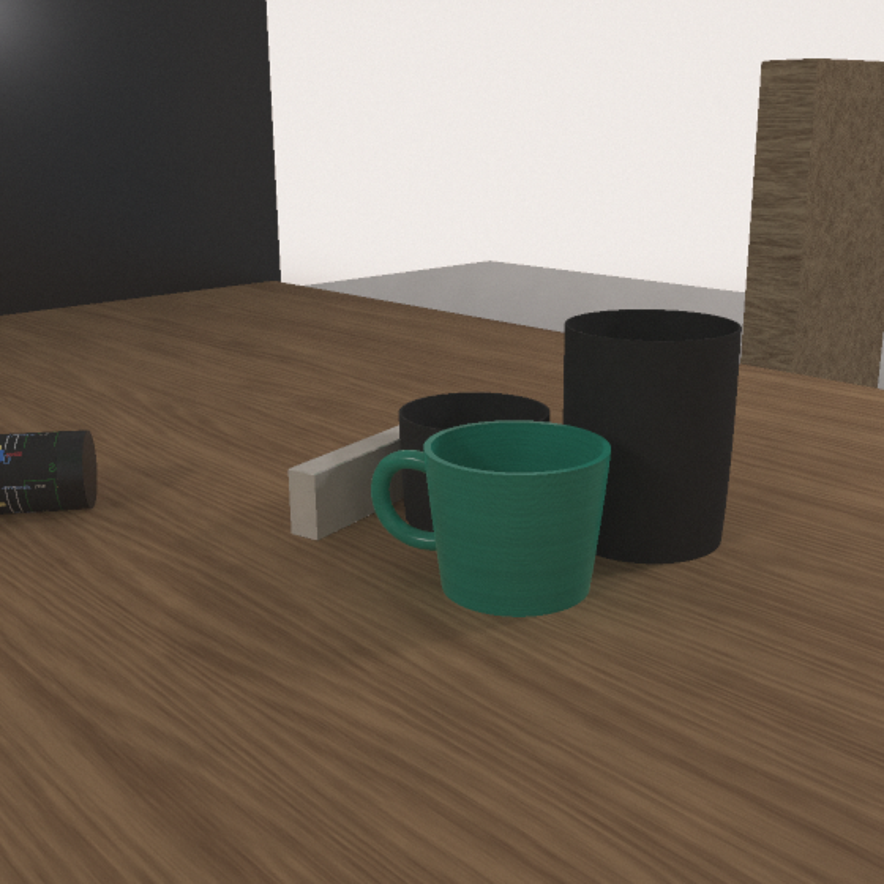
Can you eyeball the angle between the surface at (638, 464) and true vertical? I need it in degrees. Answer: 1
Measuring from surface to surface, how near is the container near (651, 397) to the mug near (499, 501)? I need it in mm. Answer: 10
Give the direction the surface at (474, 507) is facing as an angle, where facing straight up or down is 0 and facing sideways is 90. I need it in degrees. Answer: 84
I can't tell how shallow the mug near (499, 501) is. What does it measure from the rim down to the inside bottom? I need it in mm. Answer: 73
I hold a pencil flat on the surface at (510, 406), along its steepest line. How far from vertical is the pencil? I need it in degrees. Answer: 1
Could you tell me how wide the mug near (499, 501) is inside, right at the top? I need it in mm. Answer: 86
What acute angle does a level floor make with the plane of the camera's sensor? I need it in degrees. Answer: 73
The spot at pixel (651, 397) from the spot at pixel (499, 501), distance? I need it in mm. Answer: 109
